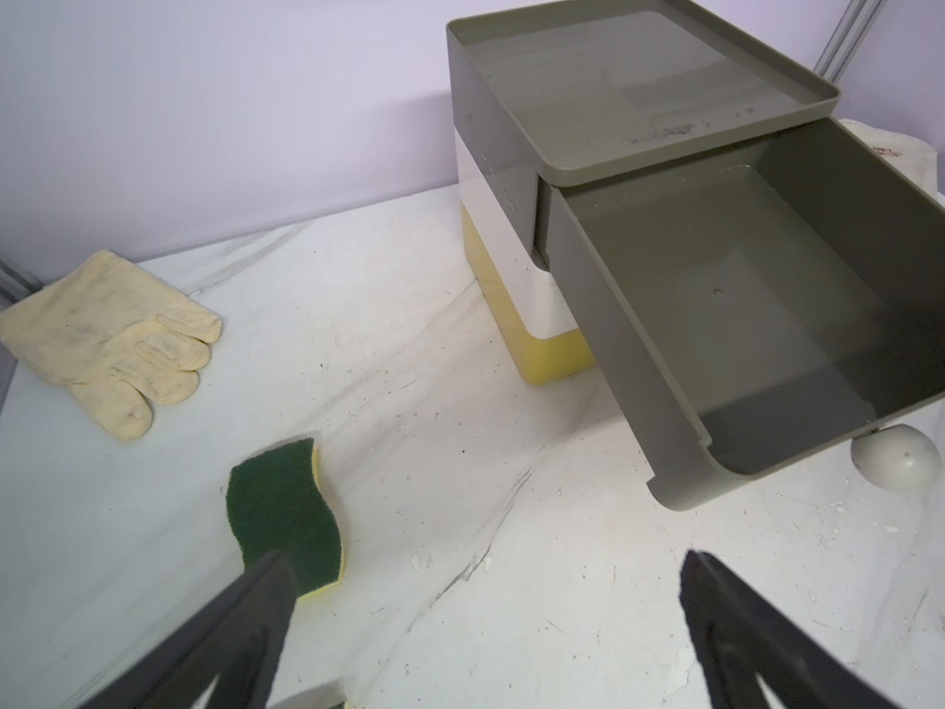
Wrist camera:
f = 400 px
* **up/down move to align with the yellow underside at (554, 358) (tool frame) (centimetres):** 7.8 down
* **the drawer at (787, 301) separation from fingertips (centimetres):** 25.2
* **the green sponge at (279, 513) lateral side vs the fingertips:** left
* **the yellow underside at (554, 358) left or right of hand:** right
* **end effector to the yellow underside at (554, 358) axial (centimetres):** 24.7
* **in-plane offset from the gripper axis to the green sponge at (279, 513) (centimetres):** 16.3 left / 15.6 down
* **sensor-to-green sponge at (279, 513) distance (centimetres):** 30.6
